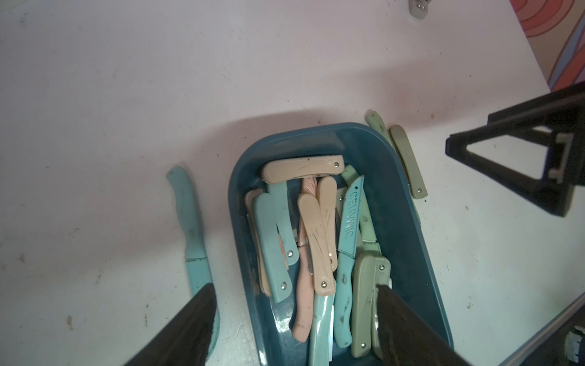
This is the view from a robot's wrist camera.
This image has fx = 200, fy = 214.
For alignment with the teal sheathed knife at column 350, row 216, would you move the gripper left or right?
right
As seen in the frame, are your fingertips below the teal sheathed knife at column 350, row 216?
yes
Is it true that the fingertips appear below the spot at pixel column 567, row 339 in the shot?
no
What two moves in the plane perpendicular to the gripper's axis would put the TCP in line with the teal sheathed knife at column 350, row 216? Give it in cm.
6.4 to the right, 4.9 down
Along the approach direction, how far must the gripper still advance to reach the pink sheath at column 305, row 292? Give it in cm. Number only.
7.6
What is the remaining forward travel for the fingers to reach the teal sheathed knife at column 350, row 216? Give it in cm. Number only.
12.3
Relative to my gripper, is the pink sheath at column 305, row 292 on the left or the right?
right
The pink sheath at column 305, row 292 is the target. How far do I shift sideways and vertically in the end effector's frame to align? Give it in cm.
1.3 to the right, 10.3 down
